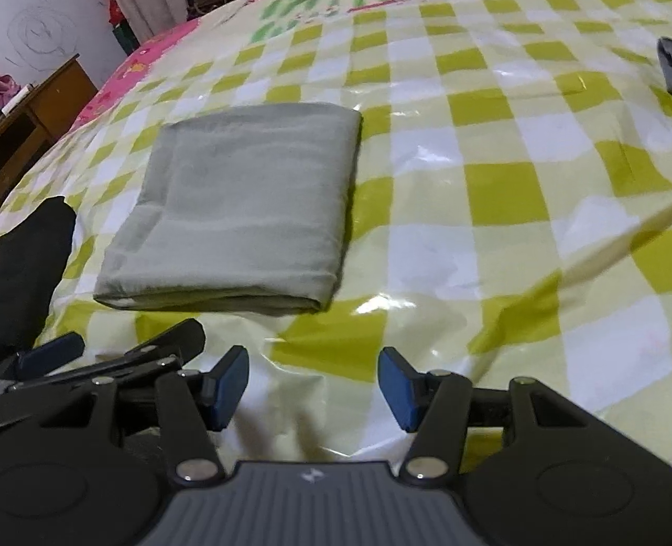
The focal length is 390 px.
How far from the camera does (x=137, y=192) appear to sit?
1.300ft

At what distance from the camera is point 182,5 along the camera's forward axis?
1.65 metres

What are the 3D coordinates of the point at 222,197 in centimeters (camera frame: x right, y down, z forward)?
(-8.7, -5.8, 28.8)

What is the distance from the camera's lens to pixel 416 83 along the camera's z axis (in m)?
0.35

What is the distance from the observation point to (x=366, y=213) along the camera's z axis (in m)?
0.26

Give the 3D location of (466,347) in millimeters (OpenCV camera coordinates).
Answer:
(66, 38, 186)

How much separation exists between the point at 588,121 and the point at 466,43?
20.4 centimetres

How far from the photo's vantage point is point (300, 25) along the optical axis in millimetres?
590

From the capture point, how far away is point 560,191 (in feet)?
0.72

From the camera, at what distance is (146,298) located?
241mm

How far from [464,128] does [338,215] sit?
131 millimetres

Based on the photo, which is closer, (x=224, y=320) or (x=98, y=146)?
(x=224, y=320)

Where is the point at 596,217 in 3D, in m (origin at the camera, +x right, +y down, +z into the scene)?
(0.162, -0.031, 0.198)

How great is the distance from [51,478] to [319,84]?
0.45 metres

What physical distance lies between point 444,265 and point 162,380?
0.17 metres

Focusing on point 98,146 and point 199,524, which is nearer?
point 199,524

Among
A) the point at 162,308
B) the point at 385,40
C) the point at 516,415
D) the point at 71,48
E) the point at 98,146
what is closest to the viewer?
the point at 516,415

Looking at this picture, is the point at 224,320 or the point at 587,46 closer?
the point at 224,320

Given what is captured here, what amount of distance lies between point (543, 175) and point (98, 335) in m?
0.33

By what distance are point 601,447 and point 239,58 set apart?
27.40 inches

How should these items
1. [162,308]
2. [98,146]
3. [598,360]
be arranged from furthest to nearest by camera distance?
[98,146] > [162,308] > [598,360]

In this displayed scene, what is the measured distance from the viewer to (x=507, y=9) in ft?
1.37

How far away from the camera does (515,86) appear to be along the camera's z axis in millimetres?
299
